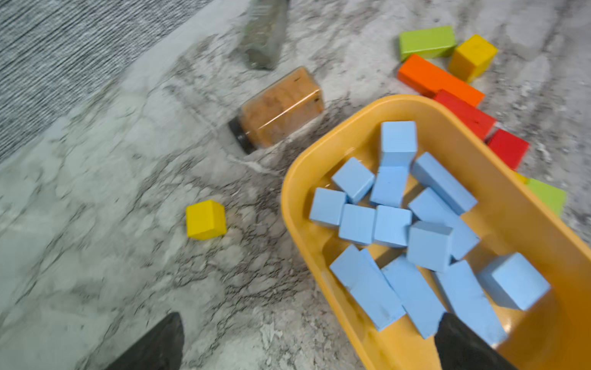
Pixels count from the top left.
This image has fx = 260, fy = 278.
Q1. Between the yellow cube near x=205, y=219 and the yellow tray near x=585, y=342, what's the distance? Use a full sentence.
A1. The yellow tray near x=585, y=342 lies at a distance from the yellow cube near x=205, y=219 of about 31.6 cm.

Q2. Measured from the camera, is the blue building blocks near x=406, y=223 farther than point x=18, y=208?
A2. No

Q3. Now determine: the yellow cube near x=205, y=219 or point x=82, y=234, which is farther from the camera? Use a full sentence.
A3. Between the yellow cube near x=205, y=219 and point x=82, y=234, the more distant from the lens is point x=82, y=234.

